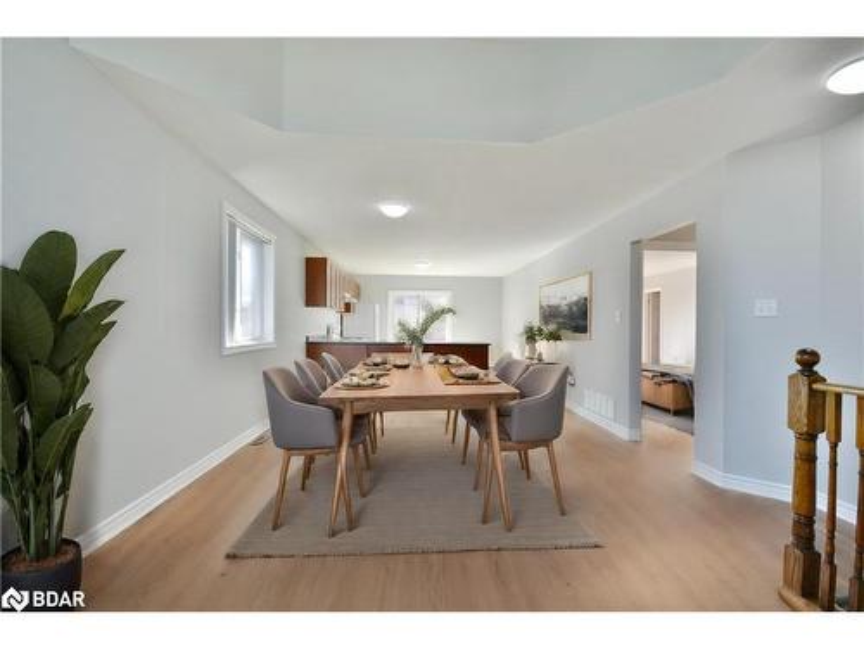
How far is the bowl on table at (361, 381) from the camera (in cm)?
240.8
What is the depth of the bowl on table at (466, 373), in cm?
264.6
